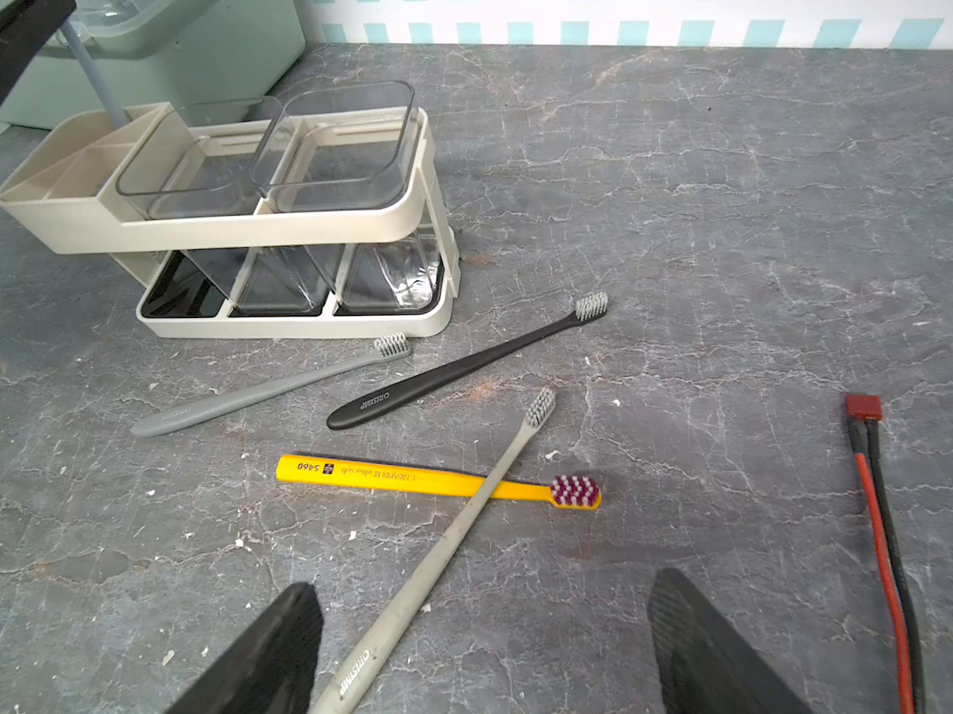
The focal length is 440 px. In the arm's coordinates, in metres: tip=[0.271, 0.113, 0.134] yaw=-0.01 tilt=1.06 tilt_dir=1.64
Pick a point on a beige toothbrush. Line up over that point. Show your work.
Beige toothbrush: at (431, 565)
Spot straight below the gripper: (514, 651)
Error right in the picture ≈ -0.038 m
Error up in the picture ≈ 0.033 m
Picture right, in the arm's axes = (cos(yaw), sin(yaw)) = (cos(-0.01), sin(-0.01)) = (1.000, -0.010)
Picture up, in the arm's axes = (-sin(yaw), cos(yaw)) = (0.010, 1.000)
Move = error right × picture right + error up × picture up = -0.038 × (1.000, -0.010) + 0.033 × (0.010, 1.000) = (-0.038, 0.033) m
New position = tip + move = (0.271, 0.113) + (-0.038, 0.033) = (0.233, 0.146) m
Length of the move = √((-0.038)² + 0.033²) = 0.050 m
Already lined up (within 0.02 m)? 0.050 ≥ 0.02, so no
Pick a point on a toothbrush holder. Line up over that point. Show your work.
Toothbrush holder: at (241, 231)
Spot straight below the gripper: (514, 651)
Error right in the picture ≈ -0.130 m
Error up in the picture ≈ 0.168 m
Picture right, in the arm's axes = (cos(yaw), sin(yaw)) = (cos(-0.01), sin(-0.01)) = (1.000, -0.010)
Picture up, in the arm's axes = (-sin(yaw), cos(yaw)) = (0.010, 1.000)
Move = error right × picture right + error up × picture up = -0.130 × (1.000, -0.010) + 0.168 × (0.010, 1.000) = (-0.128, 0.169) m
New position = tip + move = (0.271, 0.113) + (-0.128, 0.169) = (0.143, 0.282) m
Length of the move = √((-0.128)² + 0.169²) = 0.212 m
Already lined up (within 0.02 m)? 0.212 ≥ 0.02, so no
